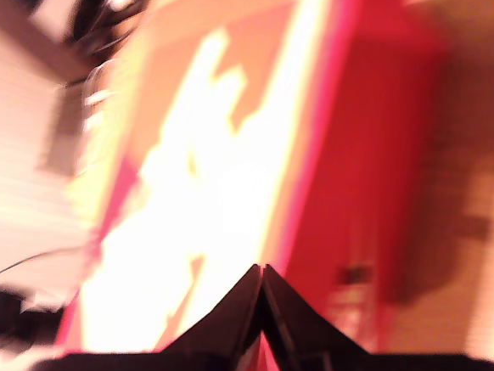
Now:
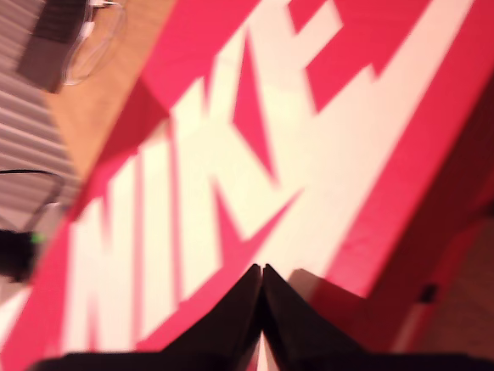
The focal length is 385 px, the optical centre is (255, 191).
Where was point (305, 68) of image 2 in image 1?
[220, 120]
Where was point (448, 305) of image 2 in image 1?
[388, 289]
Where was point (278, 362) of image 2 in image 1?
on the gripper
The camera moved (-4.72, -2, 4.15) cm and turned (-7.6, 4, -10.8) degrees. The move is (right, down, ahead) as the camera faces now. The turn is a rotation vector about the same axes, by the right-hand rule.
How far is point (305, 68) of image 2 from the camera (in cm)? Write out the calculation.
In image 1: (220, 120)
Lens distortion: small
Corrected for the turn = (220, 120) rotated by (7.6, -4, 10.8) degrees = (211, 57)
Shift in x = 211 - 305 = -94 px
Pixels from centre = 211 - 255 = -44 px
Depth = (focal length * move right - pixels from centre * move ahead) / shift = (385 * (-4.72) - (-44) * 4.15) / (-94) = (-1817.2 - (-182.6)) / (-94) = -1634.6 / (-94) = 17.4 cm
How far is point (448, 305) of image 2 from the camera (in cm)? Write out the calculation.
In image 1: (388, 289)
Lens distortion: small
Corrected for the turn = (388, 289) rotated by (7.6, -4, 10.8) degrees = (341, 254)
Shift in x = 341 - 448 = -107 px
Pixels from centre = 341 - 255 = 86 px
Depth = (focal length * move right - pixels from centre * move ahead) / shift = (385 * (-4.72) - 86 * 4.15) / (-107) = (-1817.2 - 356.9) / (-107) = -2174.1 / (-107) = 20.3 cm
